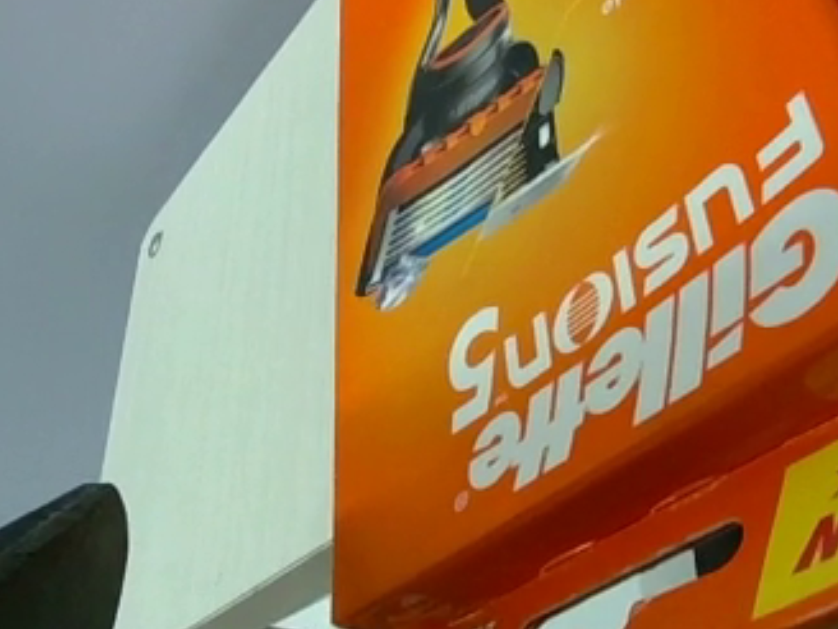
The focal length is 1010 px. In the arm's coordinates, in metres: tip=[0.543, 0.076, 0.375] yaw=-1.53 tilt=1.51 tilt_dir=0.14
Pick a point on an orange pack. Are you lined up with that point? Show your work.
Orange pack: at (685, 228)
Going straight down, the gripper lands at: (391, 491)
Error right in the image ≈ 0.059 m
Error up in the image ≈ 0.009 m
Image right, in the arm's axes = (cos(yaw), sin(yaw)) = (cos(-1.53), sin(-1.53)) = (0.041, -0.999)
Image up, in the arm's axes = (-sin(yaw), cos(yaw)) = (0.999, 0.041)
Move = error right × image right + error up × image up = 0.059 × (0.041, -0.999) + 0.009 × (0.999, 0.041) = (0.011, -0.059) m
Goal = tip + move = (0.543, 0.076) + (0.011, -0.059) = (0.554, 0.017) m
Length of the move = √(0.011² + (-0.059)²) = 0.060 m
Lined up (within 0.02 m)? 0.060 ≥ 0.02, so no
